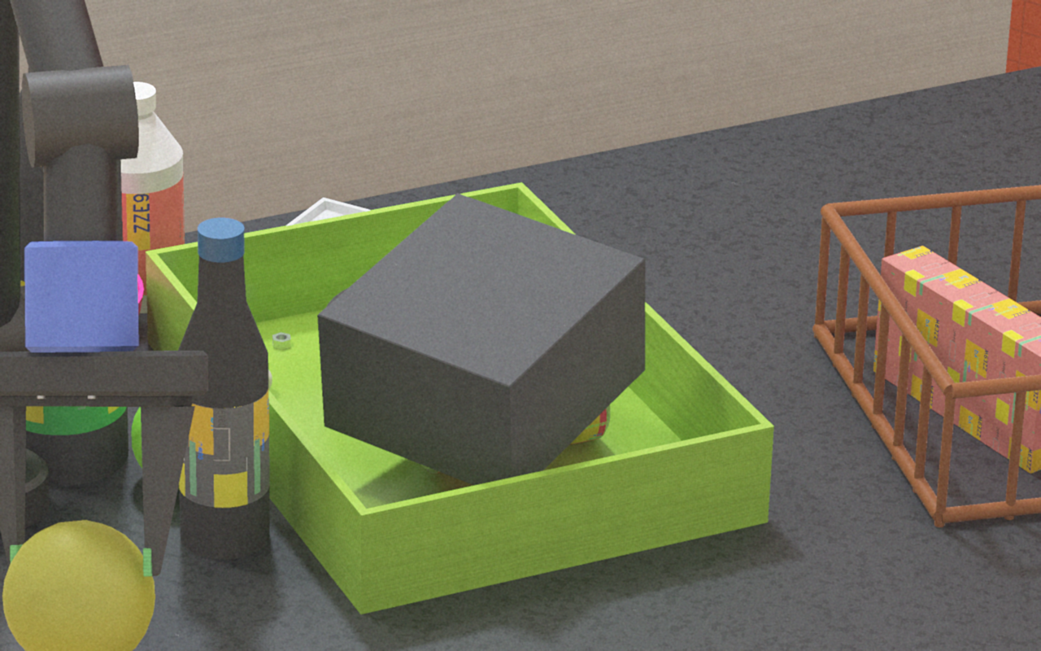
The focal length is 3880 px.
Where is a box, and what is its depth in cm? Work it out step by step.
Pixel: (482, 342)
Endpoints: (340, 295), (621, 393)
Span in the image = sqrt((621 - 340)**2 + (393 - 295)**2) = 298 px
True span ~ 20.8 cm
Distance from the camera = focal length * true span / span in the image = 3880 * 20.8 / 298 = 270.8 cm
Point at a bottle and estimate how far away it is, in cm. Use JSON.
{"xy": [228, 409], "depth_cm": 252.5}
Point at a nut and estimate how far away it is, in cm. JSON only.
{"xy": [281, 341], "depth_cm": 282.7}
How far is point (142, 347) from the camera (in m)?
2.834
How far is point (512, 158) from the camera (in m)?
3.425
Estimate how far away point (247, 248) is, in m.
2.834
